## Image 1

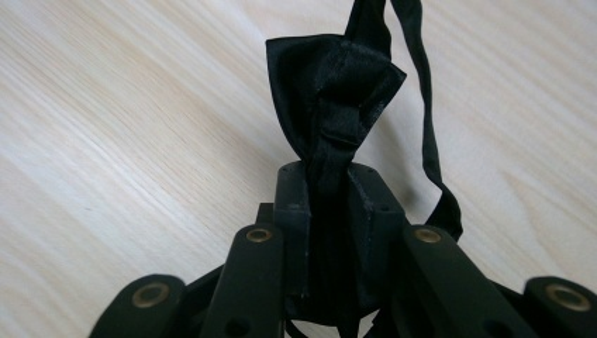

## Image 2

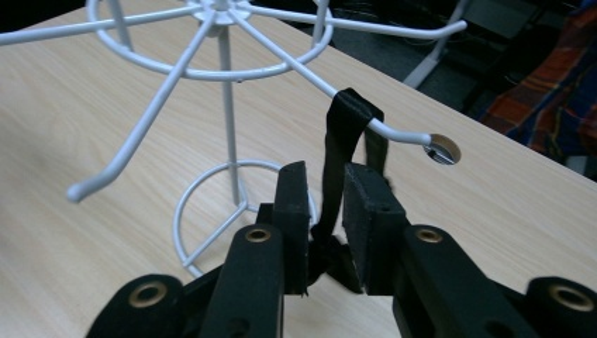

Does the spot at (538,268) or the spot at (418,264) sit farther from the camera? The spot at (538,268).
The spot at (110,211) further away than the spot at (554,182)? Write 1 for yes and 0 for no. 0
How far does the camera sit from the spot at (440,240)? 69 millimetres.
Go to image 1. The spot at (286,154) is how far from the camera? 153 millimetres.
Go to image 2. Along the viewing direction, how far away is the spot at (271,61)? 440 millimetres.
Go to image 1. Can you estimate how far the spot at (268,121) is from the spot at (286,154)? 19 millimetres.
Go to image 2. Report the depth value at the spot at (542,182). 370 millimetres.
